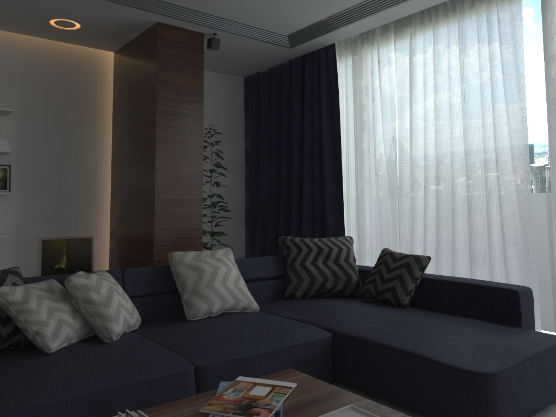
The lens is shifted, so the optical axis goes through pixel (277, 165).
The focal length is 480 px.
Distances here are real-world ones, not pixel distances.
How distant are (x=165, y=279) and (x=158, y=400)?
3.55 ft

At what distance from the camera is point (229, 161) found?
18.7 ft

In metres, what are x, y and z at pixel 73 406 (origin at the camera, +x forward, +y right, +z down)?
(1.72, -0.74, 0.87)

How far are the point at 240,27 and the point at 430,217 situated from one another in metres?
2.29

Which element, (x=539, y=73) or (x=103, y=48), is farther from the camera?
(x=103, y=48)

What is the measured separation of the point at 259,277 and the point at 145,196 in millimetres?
1358

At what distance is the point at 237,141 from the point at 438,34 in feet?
8.98

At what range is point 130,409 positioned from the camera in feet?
6.07

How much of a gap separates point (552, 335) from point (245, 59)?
3.81m

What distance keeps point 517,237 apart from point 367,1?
2055 mm

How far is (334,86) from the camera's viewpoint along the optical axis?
471 centimetres

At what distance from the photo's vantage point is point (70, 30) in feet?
14.0

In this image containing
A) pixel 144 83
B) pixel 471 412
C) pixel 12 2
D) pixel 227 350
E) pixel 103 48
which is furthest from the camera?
pixel 103 48

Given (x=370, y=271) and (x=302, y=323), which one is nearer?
(x=302, y=323)

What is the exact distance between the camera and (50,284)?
242 centimetres

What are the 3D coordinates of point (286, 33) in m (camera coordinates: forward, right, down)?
(4.40, 0.08, -1.21)

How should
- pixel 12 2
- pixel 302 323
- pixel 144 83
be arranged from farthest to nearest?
pixel 144 83, pixel 12 2, pixel 302 323

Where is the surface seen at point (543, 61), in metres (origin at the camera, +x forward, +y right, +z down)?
(3.35, 1.85, -0.73)

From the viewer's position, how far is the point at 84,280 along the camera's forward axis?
238 cm

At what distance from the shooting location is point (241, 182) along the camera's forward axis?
5.79 meters

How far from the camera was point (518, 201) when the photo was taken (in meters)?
3.33

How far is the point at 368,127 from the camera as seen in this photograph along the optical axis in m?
4.41
